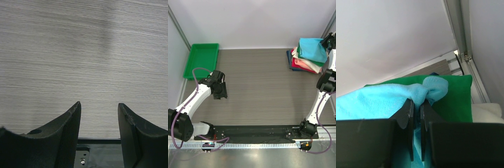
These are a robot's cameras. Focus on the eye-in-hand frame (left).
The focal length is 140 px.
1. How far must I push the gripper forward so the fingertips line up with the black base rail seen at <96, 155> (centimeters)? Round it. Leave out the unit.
1
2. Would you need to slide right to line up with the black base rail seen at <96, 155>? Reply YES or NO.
NO
